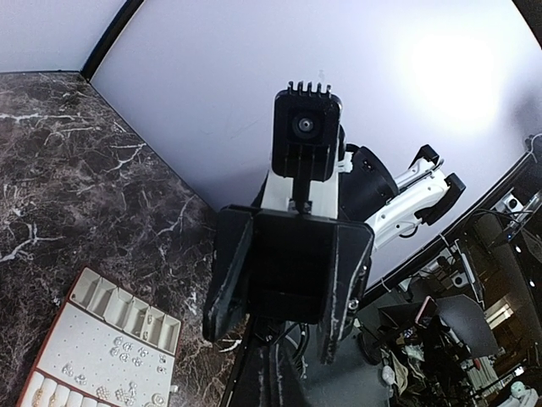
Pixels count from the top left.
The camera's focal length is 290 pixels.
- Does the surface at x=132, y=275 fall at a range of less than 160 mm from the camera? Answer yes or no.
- No
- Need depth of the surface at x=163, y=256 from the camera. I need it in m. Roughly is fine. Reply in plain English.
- The surface at x=163, y=256 has a depth from the camera of 0.46 m.
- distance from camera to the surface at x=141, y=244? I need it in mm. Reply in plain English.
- The z-distance from the camera to the surface at x=141, y=244 is 439 mm.
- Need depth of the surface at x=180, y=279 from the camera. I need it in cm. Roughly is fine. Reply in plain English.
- The camera is separated from the surface at x=180, y=279 by 45 cm.
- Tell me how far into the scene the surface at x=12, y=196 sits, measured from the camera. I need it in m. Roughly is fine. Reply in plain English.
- The depth of the surface at x=12, y=196 is 0.29 m.
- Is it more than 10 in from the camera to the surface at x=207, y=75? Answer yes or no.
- Yes
